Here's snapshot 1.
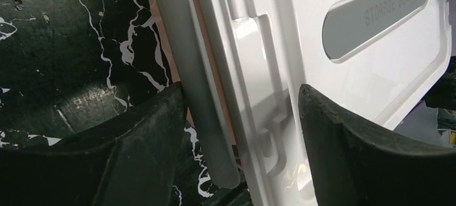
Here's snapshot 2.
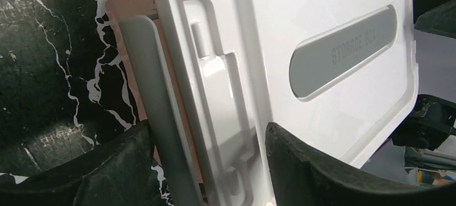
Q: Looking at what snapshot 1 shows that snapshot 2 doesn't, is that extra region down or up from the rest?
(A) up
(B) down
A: B
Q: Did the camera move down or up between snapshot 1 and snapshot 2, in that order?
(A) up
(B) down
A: A
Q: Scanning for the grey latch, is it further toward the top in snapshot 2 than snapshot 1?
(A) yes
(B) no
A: B
